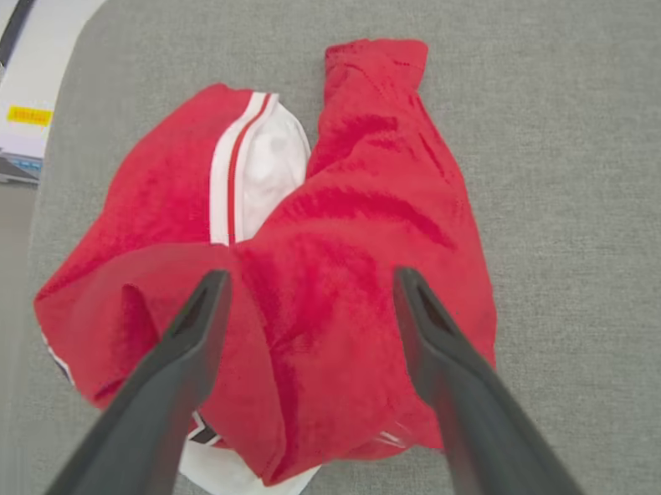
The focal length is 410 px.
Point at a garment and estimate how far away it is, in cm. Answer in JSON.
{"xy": [312, 404], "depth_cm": 14.4}
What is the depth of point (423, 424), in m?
0.155
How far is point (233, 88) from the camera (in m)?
0.257
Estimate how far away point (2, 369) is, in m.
0.639
